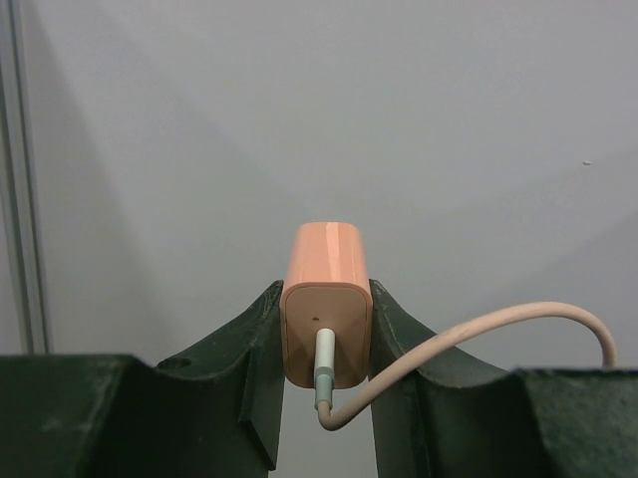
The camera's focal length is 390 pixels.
- Report the point-to-point distance between point x=476, y=268 and the peach-coloured plug seen at x=326, y=314. A rough figure will do. Reply in plain English.
- Approximately 21 inches.
- Need the farther of point x=502, y=272 and the peach-coloured plug seen at x=326, y=314 from the camera. Reply in plain English.
- Point x=502, y=272, it's more distant.
- How far off is point x=156, y=260 from point x=346, y=265? A rough figure will do. Reply in plain English.
- ~22 inches
- is point x=352, y=34 nearer to camera compared to point x=156, y=260
True or false?
- True
- Depth of point x=88, y=139 from the viewer? A rough figure will do. Reply in plain English.
- Maybe 21 inches.
- Tell me the distance between the camera and point x=346, y=265. A rough figure will do. Reply in plain English.
- About 5 inches from the camera.
- How far back from the lens is point x=508, y=215? A rough figure will do. Reply in plain English.
- 22 inches or so.
- Straight-line distance, point x=508, y=215 to point x=502, y=272? A rough figure will do. Reply in plain English.
- The distance is about 4 inches.
